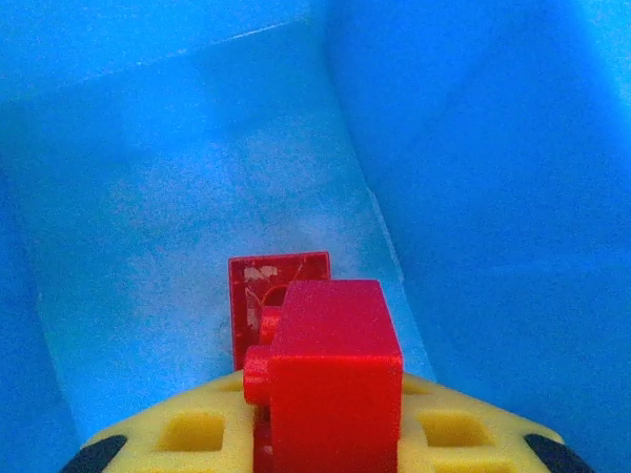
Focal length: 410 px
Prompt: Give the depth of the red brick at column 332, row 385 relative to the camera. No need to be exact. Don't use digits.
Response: six centimetres

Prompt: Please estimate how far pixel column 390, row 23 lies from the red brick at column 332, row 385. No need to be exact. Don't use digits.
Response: eight centimetres

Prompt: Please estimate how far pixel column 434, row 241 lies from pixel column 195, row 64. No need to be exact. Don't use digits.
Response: eleven centimetres

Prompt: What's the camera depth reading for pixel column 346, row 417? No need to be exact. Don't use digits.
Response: six centimetres

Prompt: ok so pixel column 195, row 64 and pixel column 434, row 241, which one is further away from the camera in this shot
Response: pixel column 195, row 64

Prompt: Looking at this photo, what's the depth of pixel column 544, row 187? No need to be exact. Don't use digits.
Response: six centimetres

